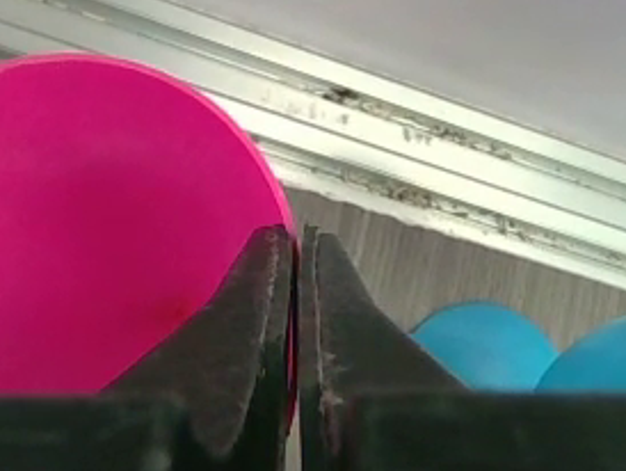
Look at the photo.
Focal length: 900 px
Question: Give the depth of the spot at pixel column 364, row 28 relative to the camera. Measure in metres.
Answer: 0.340 metres

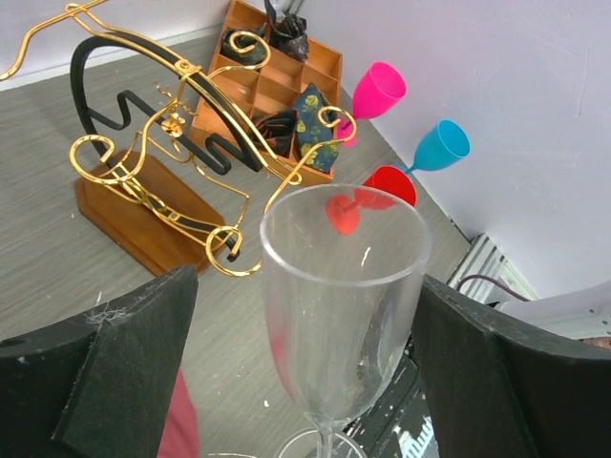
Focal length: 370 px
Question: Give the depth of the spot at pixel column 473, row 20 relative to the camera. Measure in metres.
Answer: 0.691 metres

